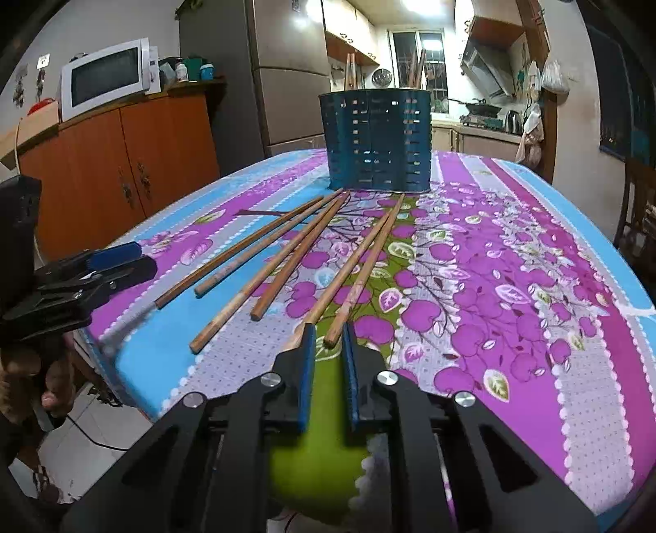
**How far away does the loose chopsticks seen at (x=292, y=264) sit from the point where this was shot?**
0.191 m

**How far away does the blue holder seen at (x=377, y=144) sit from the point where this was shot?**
0.285 m

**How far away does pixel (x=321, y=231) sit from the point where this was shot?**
0.237 m

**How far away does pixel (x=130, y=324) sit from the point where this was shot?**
0.155 m

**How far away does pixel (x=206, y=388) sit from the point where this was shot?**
0.110 m

